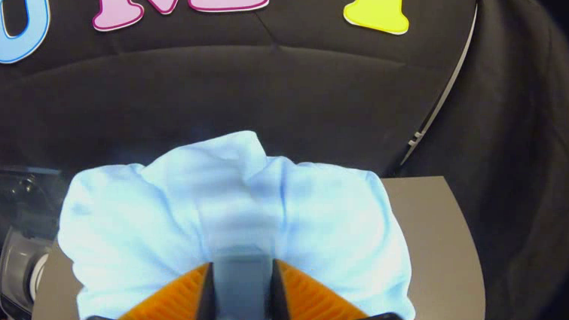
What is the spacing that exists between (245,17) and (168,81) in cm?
21.6

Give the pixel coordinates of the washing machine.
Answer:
(19, 269)

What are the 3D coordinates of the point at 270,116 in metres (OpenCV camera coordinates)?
(-0.029, -0.113, 0.549)

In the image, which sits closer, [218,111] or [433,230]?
[433,230]

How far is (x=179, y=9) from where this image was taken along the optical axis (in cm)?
33.6

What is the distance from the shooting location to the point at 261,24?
15.33 inches

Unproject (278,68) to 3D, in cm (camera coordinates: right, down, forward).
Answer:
(-0.7, -21.0, 46.6)

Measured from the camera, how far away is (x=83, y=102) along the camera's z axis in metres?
0.422

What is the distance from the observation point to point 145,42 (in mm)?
369

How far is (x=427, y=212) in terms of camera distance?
0.185m

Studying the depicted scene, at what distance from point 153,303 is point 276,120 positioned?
51.1cm

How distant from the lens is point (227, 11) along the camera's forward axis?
360 millimetres

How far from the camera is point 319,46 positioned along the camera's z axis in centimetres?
43.8

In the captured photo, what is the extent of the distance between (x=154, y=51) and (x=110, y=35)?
0.108m

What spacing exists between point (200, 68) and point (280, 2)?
0.217m

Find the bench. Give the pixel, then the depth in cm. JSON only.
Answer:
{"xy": [442, 254], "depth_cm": 15.8}

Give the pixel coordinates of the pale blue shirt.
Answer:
[239, 217]

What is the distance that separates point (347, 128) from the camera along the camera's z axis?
0.609 metres

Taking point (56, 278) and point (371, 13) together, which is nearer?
point (56, 278)

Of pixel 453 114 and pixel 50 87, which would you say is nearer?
pixel 50 87
